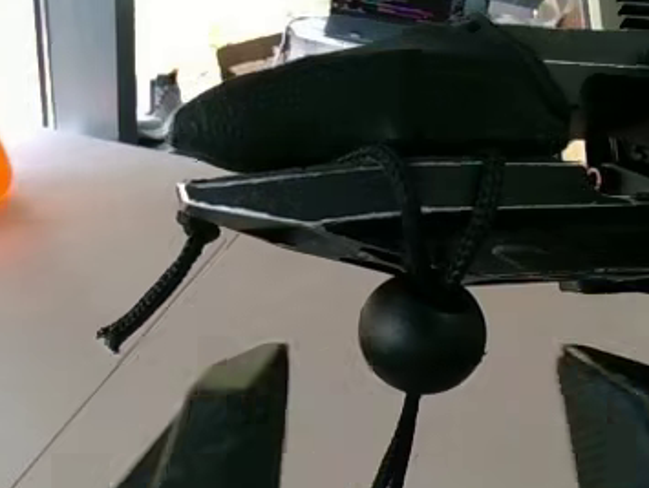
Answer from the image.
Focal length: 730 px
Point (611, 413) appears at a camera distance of 8.2 cm.
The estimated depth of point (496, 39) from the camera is 10.7 cm.
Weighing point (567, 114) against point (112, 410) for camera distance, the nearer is point (567, 114).
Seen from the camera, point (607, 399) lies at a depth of 8.4 cm.
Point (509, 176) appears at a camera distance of 10.9 cm.
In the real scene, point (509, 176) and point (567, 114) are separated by 1.5 cm, point to point.
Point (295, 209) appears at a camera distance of 10.7 cm.
